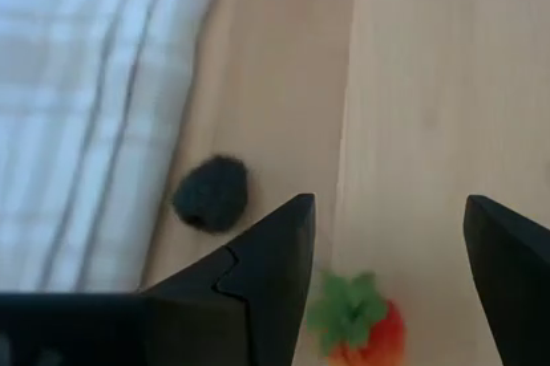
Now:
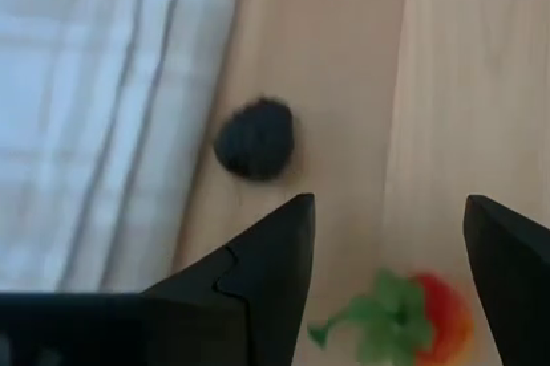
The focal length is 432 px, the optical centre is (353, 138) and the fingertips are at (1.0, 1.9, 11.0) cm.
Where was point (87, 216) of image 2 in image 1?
[51, 270]
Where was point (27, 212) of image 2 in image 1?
out of view
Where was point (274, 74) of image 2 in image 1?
[229, 136]
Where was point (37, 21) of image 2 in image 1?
[4, 88]
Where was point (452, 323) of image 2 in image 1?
[391, 337]
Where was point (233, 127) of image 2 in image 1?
[190, 184]
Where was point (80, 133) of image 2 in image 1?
[44, 193]
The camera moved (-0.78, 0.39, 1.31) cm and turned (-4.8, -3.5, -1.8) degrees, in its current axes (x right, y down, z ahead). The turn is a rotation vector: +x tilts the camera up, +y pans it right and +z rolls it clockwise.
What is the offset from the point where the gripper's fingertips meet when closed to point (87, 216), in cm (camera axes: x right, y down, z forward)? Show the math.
Match in image 1: (51, 270)
Lens distortion: small
Without the rotation = (51, 270) rotated by (4.8, 3.5, 1.8) degrees = (91, 219)
Parallax in x = 91 - 87 = 4 px, too small to triangulate
Depth by eye ~ 10.8 cm
Right of the camera = (x - centre x) * depth / focal length = (87 - 353) * 10.8 / 432 = -6.7 cm
Down from the camera = (y - centre y) * depth / focal length = (216 - 138) * 10.8 / 432 = 2.0 cm
Offset = (right, down, depth) - fingertips = (-6.7, 2.0, 10.8) - (1.0, 1.9, 11.0) = (-7.7, 0.1, -0.2) cm
Between the fingers? no
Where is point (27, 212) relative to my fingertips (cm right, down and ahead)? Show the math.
Match in image 1: out of view, so can't triangulate
Depth by eye ~ 10.7 cm
Right of the camera = (x - centre x) * depth / focal length = (27 - 353) * 10.7 / 432 = -8.1 cm
Down from the camera = (y - centre y) * depth / focal length = (212 - 138) * 10.7 / 432 = 1.8 cm
Offset = (right, down, depth) - fingertips = (-8.1, 1.8, 10.7) - (1.0, 1.9, 11.0) = (-9.1, -0.1, -0.3) cm
Between the fingers? no
